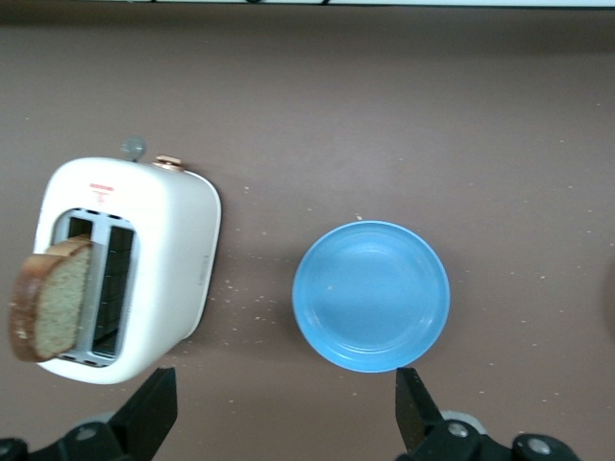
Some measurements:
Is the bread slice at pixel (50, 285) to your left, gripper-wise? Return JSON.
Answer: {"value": true}
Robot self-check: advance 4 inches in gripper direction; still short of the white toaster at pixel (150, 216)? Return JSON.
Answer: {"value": true}
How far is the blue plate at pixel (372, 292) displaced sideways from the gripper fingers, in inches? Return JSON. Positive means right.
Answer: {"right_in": 3.6}
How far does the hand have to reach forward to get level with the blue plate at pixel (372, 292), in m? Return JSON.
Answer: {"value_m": 0.327}
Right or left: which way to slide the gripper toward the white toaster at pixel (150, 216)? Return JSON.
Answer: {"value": "left"}
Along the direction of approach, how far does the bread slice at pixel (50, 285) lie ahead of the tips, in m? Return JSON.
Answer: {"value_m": 0.144}
